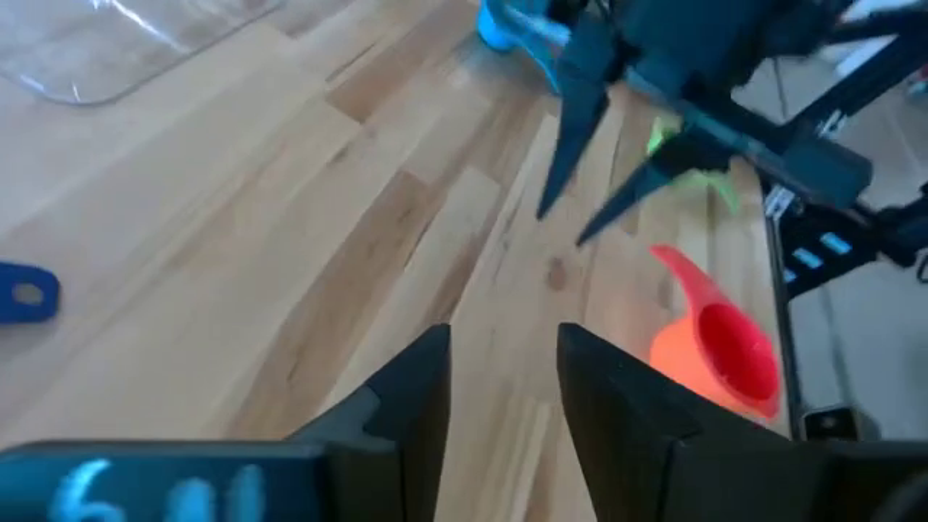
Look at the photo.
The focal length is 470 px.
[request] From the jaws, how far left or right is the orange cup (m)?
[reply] right: 0.199 metres
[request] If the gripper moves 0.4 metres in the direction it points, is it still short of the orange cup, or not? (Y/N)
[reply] N
